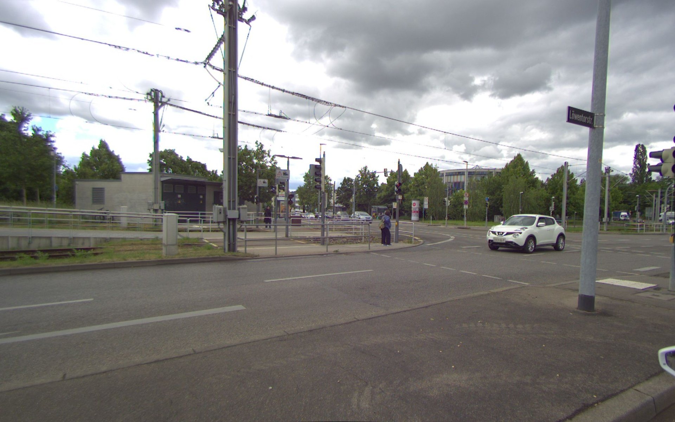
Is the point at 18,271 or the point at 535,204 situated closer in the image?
the point at 18,271

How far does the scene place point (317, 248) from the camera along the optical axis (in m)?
12.6

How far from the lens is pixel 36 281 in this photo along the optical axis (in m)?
6.61

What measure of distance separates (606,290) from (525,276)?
165cm

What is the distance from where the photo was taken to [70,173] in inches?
1314

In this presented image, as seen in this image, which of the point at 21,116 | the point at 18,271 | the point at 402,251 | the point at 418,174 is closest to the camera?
the point at 18,271

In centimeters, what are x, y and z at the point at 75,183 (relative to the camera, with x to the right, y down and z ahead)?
(-2207, -241, 2884)

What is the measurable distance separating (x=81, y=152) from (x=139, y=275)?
1684 inches

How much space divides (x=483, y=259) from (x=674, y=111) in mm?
5639

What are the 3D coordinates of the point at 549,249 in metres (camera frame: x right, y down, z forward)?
(8.77, 1.44, 14.50)

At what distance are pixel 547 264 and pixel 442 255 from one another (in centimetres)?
309

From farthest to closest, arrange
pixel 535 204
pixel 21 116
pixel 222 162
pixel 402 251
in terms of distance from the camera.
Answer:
1. pixel 535 204
2. pixel 21 116
3. pixel 402 251
4. pixel 222 162

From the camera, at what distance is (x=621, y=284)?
7221 mm

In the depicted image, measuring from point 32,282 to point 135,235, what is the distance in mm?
8700

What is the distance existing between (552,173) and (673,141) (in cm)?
7192

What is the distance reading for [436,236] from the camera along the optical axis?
20.6 meters

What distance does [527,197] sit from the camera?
5429cm

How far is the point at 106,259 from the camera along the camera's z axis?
8560 millimetres

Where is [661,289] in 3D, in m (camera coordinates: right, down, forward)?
(6.42, 1.46, 6.92)

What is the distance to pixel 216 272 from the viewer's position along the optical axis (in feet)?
26.1

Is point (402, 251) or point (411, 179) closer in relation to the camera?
point (402, 251)

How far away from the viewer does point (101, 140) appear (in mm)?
41492
